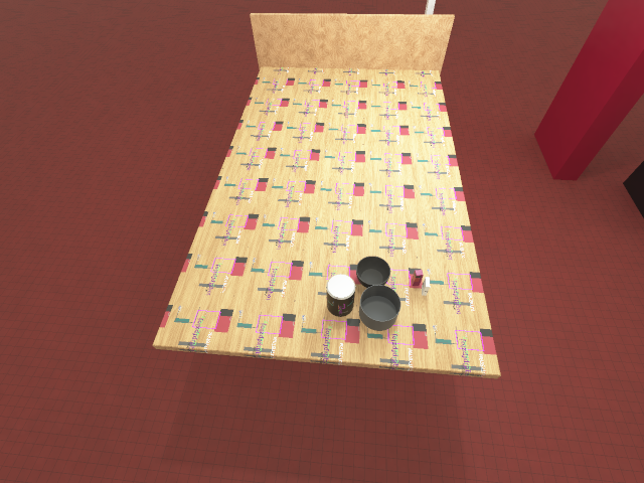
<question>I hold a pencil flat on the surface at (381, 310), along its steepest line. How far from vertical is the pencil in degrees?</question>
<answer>90 degrees</answer>
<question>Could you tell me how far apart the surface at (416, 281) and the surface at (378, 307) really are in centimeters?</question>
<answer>12.9 cm</answer>
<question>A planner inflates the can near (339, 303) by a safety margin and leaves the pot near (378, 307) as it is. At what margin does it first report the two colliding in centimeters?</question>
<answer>1.6 cm</answer>
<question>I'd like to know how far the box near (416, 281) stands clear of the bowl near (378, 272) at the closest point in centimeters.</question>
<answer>6.5 cm</answer>
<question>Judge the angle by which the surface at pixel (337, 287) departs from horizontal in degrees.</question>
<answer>0 degrees</answer>
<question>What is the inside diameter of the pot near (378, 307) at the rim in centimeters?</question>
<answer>10.2 cm</answer>
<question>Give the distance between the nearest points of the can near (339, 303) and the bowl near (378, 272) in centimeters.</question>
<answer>3.9 cm</answer>
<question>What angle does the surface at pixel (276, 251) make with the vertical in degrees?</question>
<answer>90 degrees</answer>
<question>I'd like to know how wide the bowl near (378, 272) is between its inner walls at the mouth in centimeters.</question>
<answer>9.1 cm</answer>
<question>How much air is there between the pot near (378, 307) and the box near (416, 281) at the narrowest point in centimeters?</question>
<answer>8.1 cm</answer>
